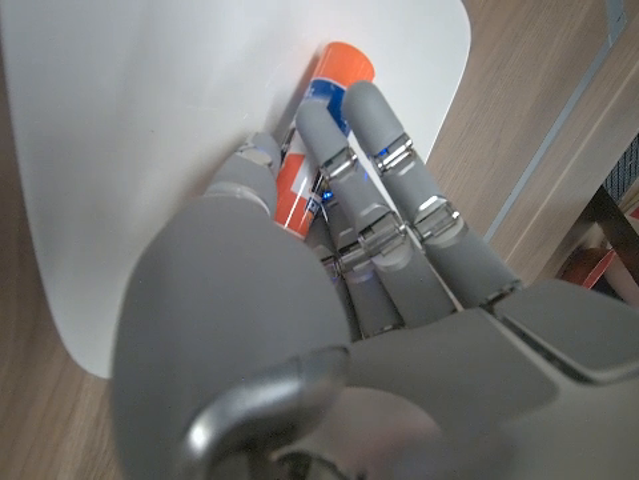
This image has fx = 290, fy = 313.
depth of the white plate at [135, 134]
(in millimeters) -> ~121 mm.
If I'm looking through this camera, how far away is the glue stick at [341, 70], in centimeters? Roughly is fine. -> ~13 cm.
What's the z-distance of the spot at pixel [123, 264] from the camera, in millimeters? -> ~133 mm.
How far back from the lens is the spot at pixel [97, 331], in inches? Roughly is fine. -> ~5 in.
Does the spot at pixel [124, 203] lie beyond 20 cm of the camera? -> No.
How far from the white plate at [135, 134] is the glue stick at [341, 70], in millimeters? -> ~89 mm.
